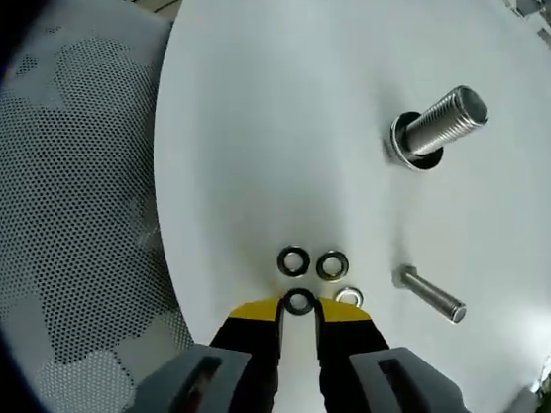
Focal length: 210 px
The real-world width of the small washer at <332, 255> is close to 19 mm.
